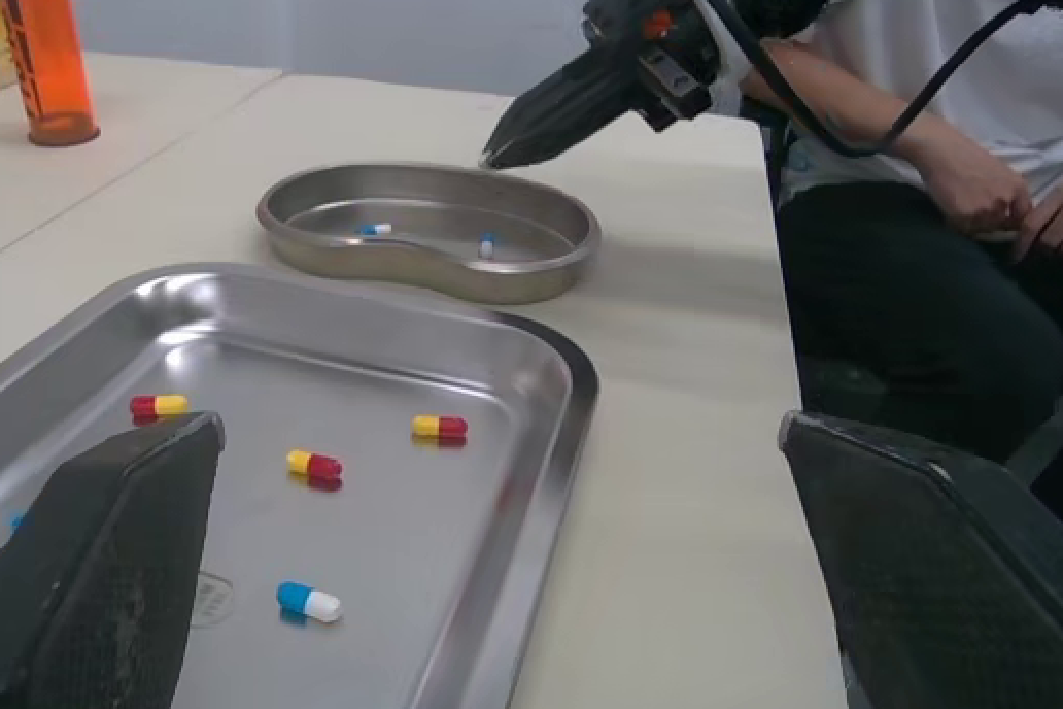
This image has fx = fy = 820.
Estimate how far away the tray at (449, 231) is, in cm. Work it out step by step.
True span ≈ 17.6 cm
Edge pixels: (261, 198), (592, 256)
Span in the image = √((592 − 261)² + (256 − 198)²) = 336 px
Distance = focal length × true span / span in the image = 820 × 17.6 / 336 = 43.0 cm
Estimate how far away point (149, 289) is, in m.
0.349
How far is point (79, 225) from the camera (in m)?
0.452
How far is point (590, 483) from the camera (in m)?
0.289
